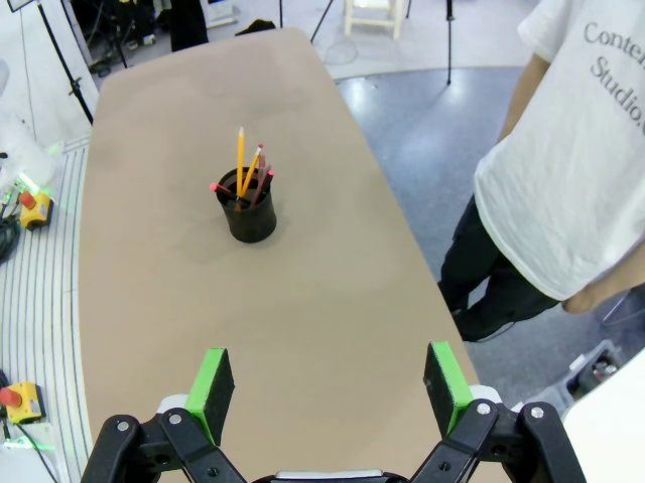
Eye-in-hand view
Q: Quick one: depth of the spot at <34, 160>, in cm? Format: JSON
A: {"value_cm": 75.4}
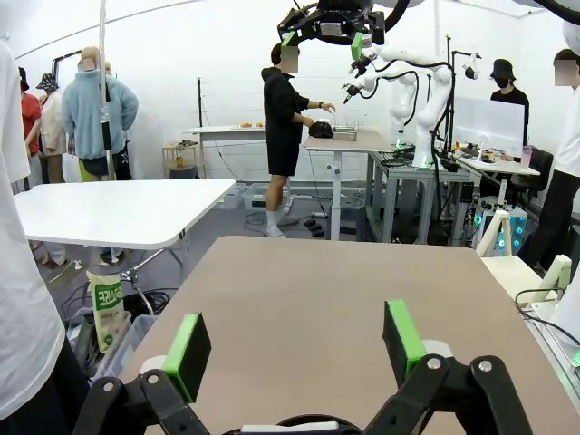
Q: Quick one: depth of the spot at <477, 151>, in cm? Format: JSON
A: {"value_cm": 219.1}
